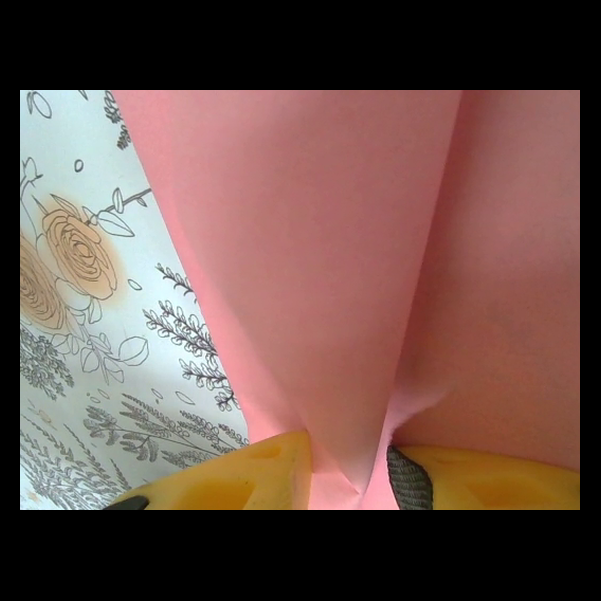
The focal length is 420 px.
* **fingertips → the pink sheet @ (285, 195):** 6 cm
